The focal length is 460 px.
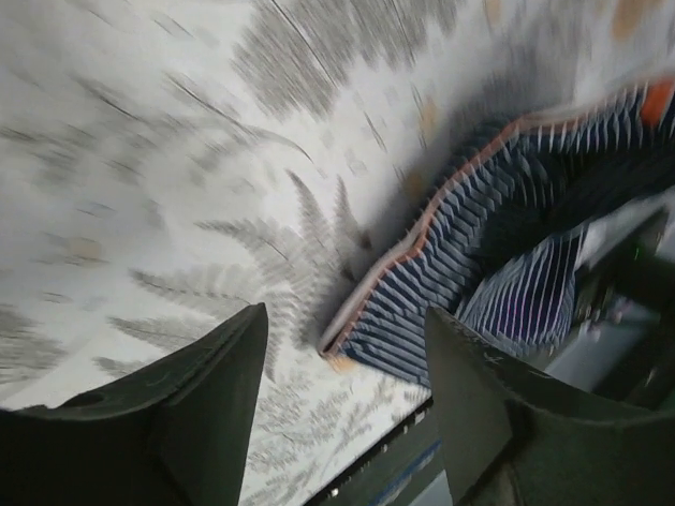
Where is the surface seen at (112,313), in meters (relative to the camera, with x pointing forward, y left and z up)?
(0.170, 0.082, -0.022)

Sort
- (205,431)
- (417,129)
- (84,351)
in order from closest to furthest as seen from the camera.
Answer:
(205,431) → (84,351) → (417,129)

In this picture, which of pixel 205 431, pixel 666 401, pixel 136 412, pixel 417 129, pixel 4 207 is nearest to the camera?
pixel 136 412

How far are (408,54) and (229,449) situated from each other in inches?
6.91

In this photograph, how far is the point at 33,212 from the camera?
5.55 inches

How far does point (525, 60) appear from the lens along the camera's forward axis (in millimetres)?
259

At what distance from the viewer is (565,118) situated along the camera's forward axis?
0.24m

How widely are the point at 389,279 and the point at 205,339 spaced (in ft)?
0.48

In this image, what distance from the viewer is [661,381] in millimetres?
716

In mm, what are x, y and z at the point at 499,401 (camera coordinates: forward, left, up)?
(74, -27, -24)

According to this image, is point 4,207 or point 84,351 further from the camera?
point 84,351

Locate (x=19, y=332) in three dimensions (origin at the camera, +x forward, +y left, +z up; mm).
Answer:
(153, 104, -26)

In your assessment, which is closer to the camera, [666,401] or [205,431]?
[205,431]

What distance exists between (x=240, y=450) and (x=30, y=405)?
0.319 ft

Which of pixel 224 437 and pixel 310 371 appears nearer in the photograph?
pixel 224 437

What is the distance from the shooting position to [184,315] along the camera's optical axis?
190 mm

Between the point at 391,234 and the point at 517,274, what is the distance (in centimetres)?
12.8

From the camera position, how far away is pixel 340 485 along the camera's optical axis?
33.6 cm

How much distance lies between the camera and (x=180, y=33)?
0.14 meters

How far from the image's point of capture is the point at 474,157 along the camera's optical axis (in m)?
0.24

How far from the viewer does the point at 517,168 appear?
10.90 inches

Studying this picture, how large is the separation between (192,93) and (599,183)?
0.25 m

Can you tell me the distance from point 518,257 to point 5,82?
0.959 feet
